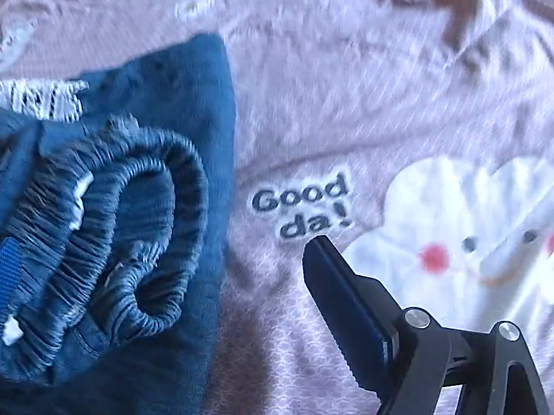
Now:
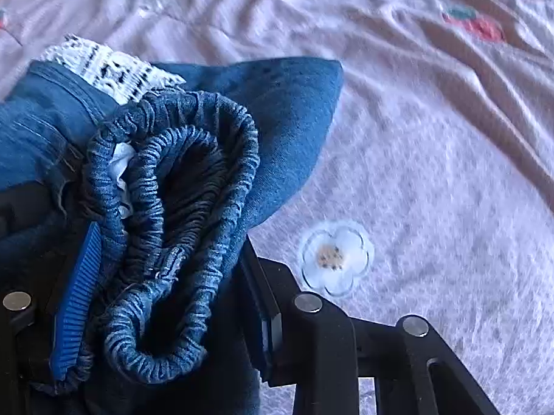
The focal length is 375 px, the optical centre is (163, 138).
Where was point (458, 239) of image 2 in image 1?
out of view
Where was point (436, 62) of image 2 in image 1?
out of view
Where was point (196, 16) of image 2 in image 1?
out of view
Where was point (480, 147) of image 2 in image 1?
out of view
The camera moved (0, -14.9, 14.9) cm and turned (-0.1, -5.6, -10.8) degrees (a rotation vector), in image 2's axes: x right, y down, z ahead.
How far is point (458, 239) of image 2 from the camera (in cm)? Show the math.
In image 1: out of view, so can't triangulate
Depth by eye ≈ 12.4 cm
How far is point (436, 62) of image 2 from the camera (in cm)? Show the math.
In image 1: out of view, so can't triangulate
Depth by eye ≈ 18.4 cm
